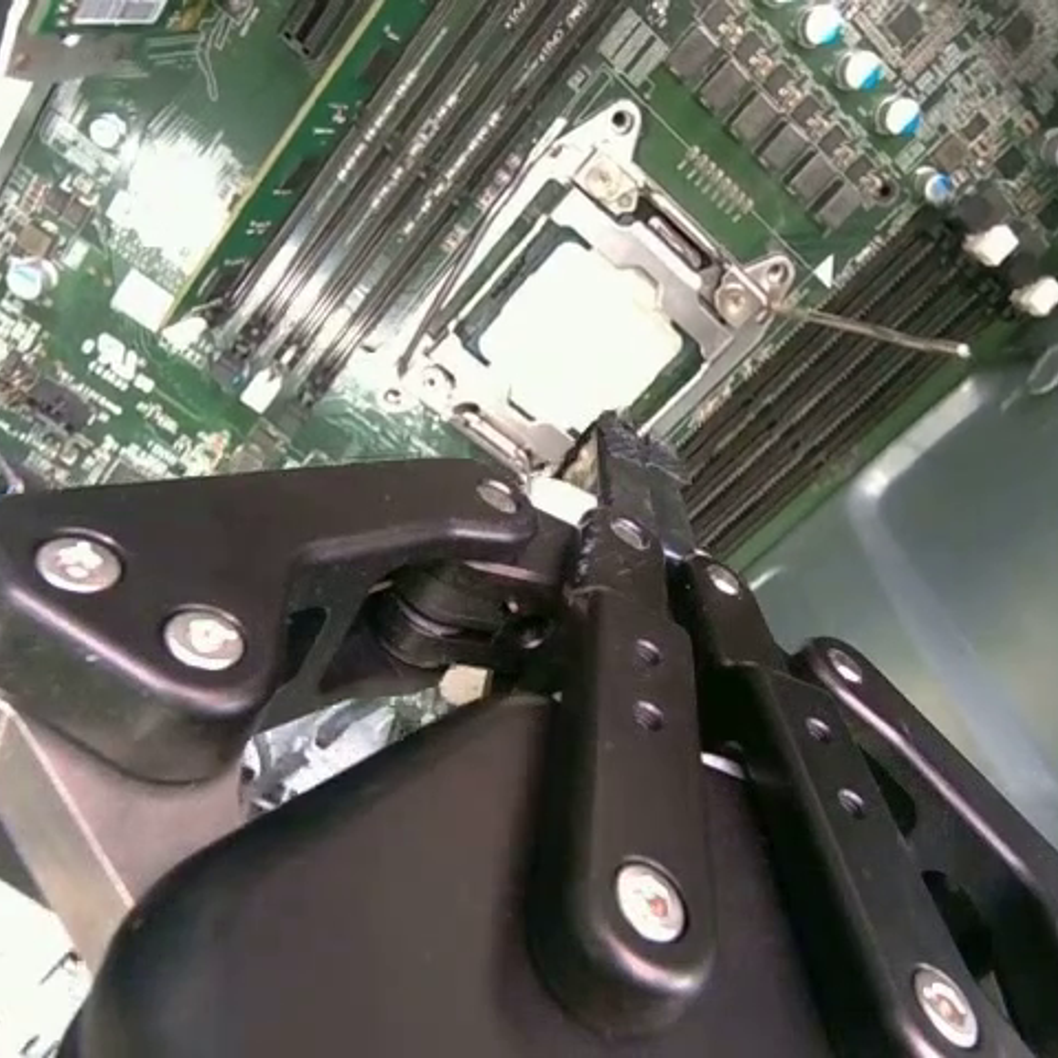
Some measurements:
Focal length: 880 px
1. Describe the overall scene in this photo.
A black mechanical gripper with silver screws fills the lower part of the view, reaching toward a green circuit board. On the board, a shiny processor sits in a metal-framed socket with rows of long memory slots on either side. Small electronic components surround them, and bright glare washes out parts of the board.
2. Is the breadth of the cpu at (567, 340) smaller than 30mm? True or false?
false
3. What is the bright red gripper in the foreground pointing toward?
The gripper is black, not bright red, and it points toward the processor socket.
